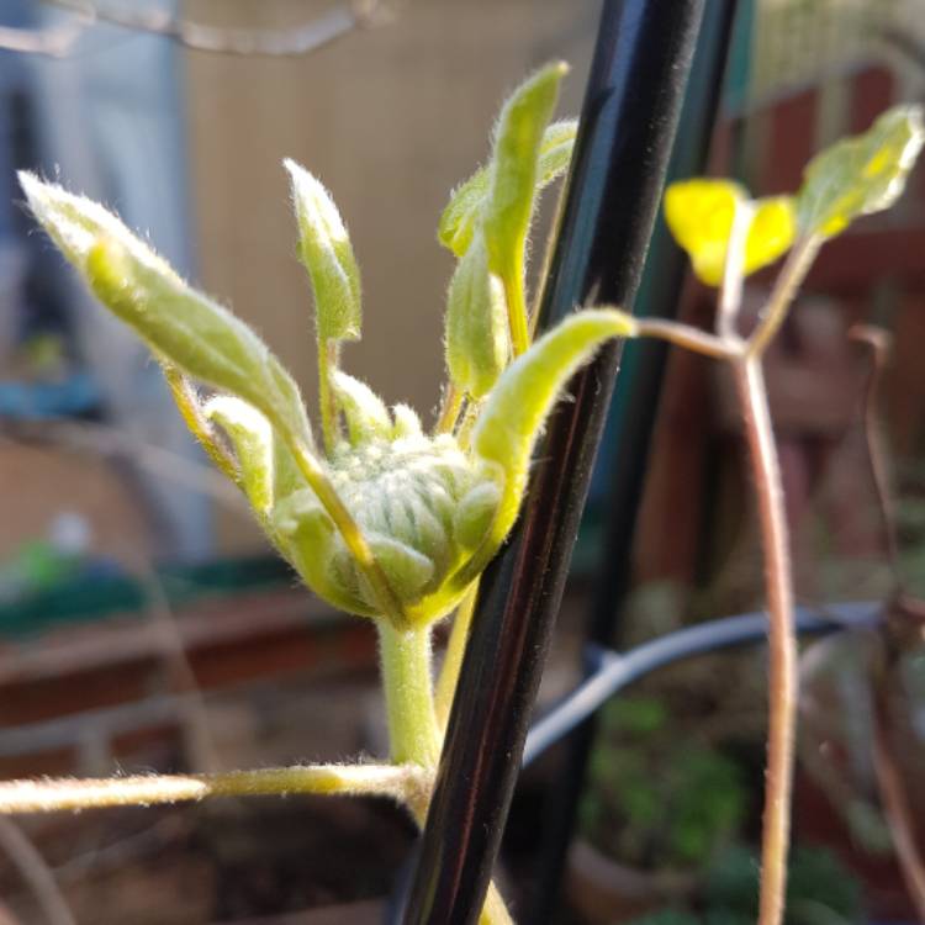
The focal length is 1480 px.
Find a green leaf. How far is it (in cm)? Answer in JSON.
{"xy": [165, 307], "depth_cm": 10.0}
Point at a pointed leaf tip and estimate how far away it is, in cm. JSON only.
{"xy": [326, 258], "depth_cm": 12.3}
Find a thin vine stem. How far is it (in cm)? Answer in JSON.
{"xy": [454, 655], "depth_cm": 13.0}
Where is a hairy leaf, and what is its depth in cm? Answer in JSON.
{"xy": [518, 168], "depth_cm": 10.6}
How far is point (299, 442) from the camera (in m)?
0.106
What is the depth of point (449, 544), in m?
0.112
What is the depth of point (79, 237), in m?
0.113
